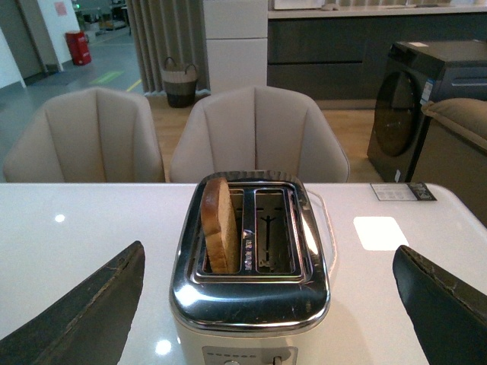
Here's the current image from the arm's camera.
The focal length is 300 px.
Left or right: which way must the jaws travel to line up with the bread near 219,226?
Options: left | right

left

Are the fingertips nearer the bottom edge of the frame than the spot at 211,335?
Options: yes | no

no

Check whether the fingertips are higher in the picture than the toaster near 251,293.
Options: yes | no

yes

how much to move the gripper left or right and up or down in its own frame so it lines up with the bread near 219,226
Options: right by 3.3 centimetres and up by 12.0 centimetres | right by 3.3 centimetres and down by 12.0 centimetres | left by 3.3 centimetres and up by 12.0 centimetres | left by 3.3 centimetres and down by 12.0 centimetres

left by 3.3 centimetres and down by 12.0 centimetres

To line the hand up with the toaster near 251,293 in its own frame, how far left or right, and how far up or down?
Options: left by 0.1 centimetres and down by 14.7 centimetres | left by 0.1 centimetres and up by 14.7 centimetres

left by 0.1 centimetres and down by 14.7 centimetres

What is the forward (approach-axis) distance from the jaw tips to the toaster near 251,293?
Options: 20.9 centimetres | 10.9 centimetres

10.9 centimetres

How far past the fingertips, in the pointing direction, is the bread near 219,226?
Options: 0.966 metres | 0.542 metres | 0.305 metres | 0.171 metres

0.171 metres

